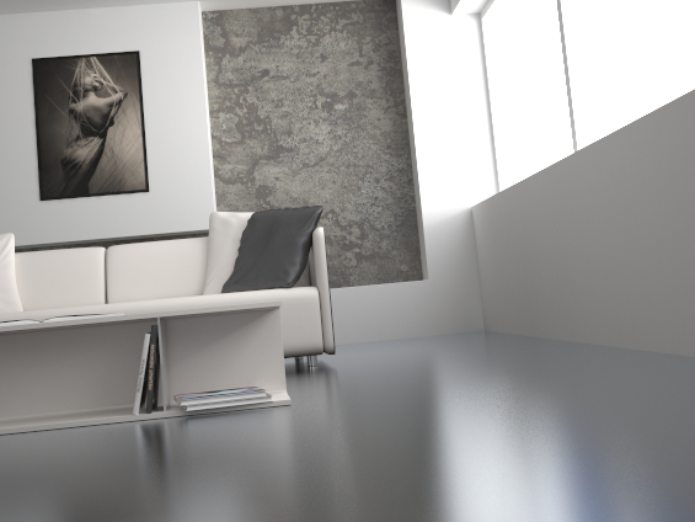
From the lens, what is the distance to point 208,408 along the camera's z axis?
10.7ft

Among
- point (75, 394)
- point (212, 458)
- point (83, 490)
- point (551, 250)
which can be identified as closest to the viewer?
point (83, 490)

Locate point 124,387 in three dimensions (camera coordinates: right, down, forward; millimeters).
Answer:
(-720, 405, 3555)

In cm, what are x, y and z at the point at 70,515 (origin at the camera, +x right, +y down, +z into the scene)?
(-44, 40, 177)

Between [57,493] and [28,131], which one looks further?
[28,131]

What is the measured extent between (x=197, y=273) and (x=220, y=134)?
92.8 inches

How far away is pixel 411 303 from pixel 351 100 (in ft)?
5.14

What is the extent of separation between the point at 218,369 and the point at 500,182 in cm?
439

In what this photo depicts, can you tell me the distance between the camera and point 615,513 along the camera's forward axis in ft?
4.58

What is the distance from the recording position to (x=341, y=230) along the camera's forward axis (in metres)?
7.87

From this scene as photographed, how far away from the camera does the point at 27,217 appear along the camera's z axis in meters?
7.47

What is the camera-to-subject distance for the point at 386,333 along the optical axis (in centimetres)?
758

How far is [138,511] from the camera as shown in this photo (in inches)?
68.6

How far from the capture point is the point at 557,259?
17.7ft

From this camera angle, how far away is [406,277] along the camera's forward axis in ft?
25.9

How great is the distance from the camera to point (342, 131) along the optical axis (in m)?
7.90

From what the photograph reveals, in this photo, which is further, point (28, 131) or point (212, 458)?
point (28, 131)

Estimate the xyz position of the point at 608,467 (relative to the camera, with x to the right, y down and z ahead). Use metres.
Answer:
(0.41, 0.32, 1.74)

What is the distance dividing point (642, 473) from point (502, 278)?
204 inches

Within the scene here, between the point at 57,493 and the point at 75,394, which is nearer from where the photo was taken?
the point at 57,493

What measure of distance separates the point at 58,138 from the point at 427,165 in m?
2.58

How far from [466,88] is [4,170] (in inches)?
129

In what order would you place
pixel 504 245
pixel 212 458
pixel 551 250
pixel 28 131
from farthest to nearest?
pixel 28 131 → pixel 504 245 → pixel 551 250 → pixel 212 458
